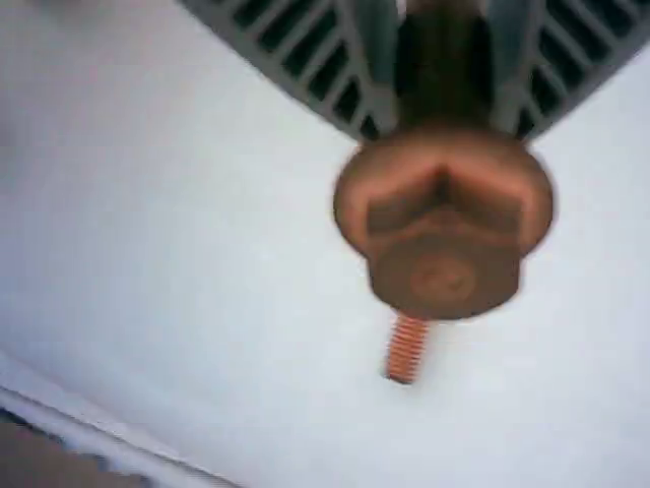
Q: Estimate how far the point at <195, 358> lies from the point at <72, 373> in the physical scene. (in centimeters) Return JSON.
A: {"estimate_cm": 7}
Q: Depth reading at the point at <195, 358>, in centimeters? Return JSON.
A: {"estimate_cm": 27}
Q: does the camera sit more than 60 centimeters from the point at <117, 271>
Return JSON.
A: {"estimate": false}
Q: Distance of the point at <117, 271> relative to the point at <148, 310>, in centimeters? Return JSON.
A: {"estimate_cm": 3}
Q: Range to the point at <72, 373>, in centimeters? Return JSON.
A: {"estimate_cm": 26}
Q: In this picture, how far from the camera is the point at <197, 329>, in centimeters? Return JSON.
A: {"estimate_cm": 27}
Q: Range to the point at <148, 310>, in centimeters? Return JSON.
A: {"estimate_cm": 27}
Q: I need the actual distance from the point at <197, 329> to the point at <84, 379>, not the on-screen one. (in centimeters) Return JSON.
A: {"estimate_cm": 7}
